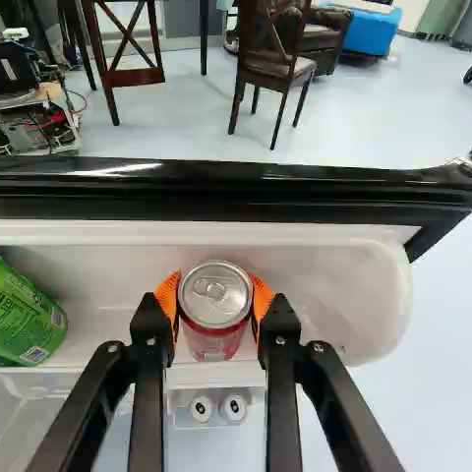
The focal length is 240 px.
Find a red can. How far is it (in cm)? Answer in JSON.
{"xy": [215, 287], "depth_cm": 16.5}
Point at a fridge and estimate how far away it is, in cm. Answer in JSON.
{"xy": [95, 230], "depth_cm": 14.7}
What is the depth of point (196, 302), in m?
0.16
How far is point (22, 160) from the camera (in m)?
0.13
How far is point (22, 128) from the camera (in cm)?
125.1
